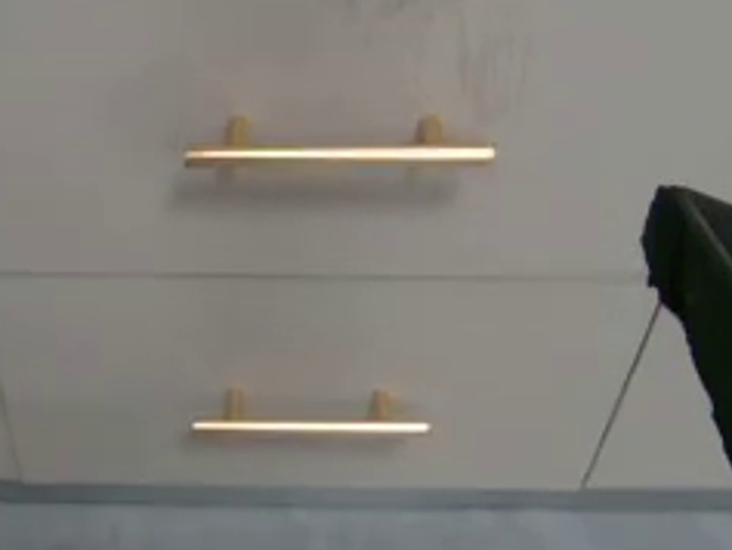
Question: Out of the drawers @ <359, 23> and the spot at <350, 258>, which is closer in?
Answer: The drawers @ <359, 23>.

Question: How far does the camera sit from the spot at <279, 517>? [cm]
Answer: Approx. 80.5 cm.

Question: Is the distance from the camera to the spot at <294, 258> greater than the distance to the spot at <7, 16>?
Answer: Yep.

Question: What depth would a depth sensor at the camera report for the spot at <118, 502>? [cm]
Answer: Approx. 79.3 cm.

Question: Where along the depth axis is the spot at <38, 301>, counting from the camera? [cm]
Answer: Approx. 60.7 cm.

Question: distance from camera to the spot at <461, 480>? [cm]
Answer: Approx. 80.9 cm.

Question: Estimate, in the real 3D scene, the distance from the drawers @ <359, 23> to the spot at <350, 258>. [cm]
Answer: Approx. 16.3 cm.

Question: How far from the spot at <38, 301> is the spot at <294, 258>? [cm]
Answer: Approx. 16.1 cm.

